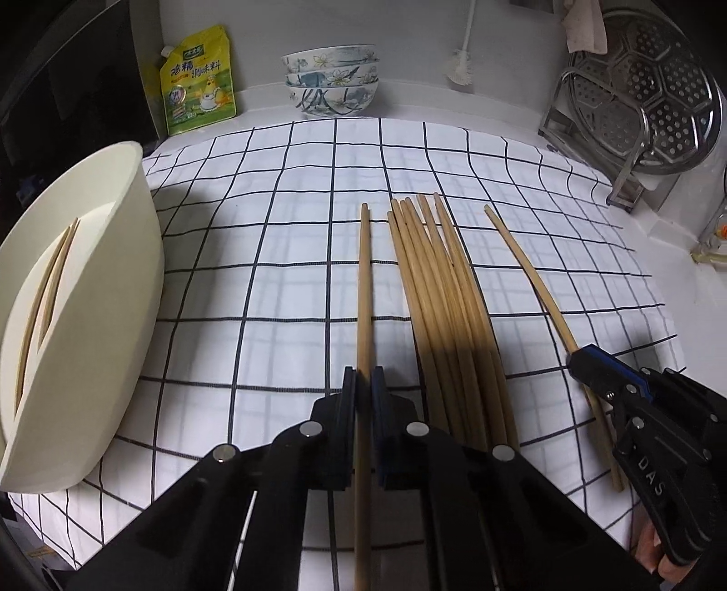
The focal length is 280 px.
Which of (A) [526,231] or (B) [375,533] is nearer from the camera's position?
(B) [375,533]

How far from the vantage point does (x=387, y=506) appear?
0.10 m

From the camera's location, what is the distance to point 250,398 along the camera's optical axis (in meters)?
0.12

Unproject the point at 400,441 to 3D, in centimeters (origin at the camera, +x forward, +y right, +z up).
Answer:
(7.2, 1.1, -3.9)

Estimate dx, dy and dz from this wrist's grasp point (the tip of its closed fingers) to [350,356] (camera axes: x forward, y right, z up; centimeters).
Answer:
(0.8, -0.6, 0.9)

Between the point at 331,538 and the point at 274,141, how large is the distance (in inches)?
12.67

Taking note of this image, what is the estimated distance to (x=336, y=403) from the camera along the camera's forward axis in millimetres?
94

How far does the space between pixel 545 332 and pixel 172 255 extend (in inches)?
10.40

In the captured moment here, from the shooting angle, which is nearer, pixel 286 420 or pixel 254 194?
pixel 286 420

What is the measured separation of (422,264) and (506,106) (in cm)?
42.8

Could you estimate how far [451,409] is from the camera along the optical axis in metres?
0.12

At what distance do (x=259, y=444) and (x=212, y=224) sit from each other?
0.531 ft

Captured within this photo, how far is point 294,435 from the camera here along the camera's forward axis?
0.07 m

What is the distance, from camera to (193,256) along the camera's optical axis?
16.9 cm

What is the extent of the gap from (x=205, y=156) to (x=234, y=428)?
277mm

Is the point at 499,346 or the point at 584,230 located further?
the point at 584,230

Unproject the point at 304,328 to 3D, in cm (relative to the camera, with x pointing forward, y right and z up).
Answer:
(14.5, -3.1, -1.2)

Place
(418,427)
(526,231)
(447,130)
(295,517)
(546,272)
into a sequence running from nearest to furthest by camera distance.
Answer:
(295,517), (418,427), (546,272), (526,231), (447,130)

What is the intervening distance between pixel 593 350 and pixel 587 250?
133 millimetres

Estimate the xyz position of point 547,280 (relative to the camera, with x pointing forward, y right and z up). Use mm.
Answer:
(175, 138, 19)

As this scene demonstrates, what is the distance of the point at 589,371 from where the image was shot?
0.383ft

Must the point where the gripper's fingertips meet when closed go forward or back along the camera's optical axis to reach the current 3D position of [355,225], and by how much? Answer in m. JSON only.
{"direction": "forward", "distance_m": 0.058}

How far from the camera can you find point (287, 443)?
69 millimetres

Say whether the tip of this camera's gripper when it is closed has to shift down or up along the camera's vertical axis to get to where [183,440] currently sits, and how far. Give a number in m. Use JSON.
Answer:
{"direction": "down", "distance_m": 0.033}

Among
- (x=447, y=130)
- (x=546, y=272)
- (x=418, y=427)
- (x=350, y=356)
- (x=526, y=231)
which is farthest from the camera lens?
(x=447, y=130)

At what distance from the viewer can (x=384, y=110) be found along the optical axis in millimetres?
334

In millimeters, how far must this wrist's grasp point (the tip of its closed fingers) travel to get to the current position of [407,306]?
49
